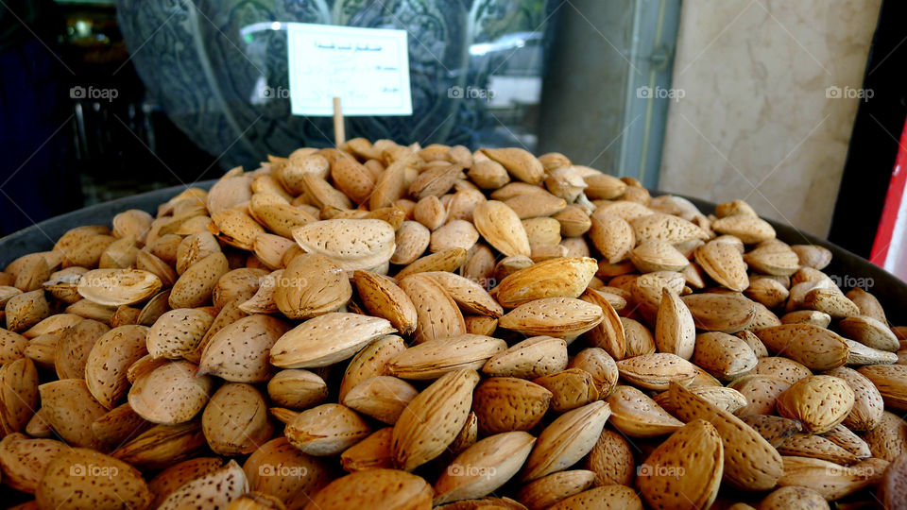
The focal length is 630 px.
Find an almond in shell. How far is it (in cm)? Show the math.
Location: (445, 356)
Edges: (388, 368), (505, 343)
Size in pixels = sqrt((505 - 388)^2 + (368 - 343)^2) = 120 px
Real size: about 3.3 cm
Distance = focal length * real size / size in pixels = 630 * 3.3 / 120 = 17.3 cm
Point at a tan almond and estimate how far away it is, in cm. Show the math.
Location: (323, 351)
Edges: (270, 356), (389, 322)
Size in pixels = sqrt((389 - 270)^2 + (356 - 322)^2) = 124 px
Real size: about 3.4 cm
Distance = focal length * real size / size in pixels = 630 * 3.4 / 124 = 17.3 cm
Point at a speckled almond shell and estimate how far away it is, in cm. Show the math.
Location: (735, 441)
Edges: (673, 383), (775, 484)
Size in pixels = sqrt((775 - 673)^2 + (484 - 383)^2) = 144 px
Real size: about 3.6 cm
Distance = focal length * real size / size in pixels = 630 * 3.6 / 144 = 15.8 cm
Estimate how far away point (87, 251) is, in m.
0.251
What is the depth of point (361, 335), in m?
0.176
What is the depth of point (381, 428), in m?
0.171
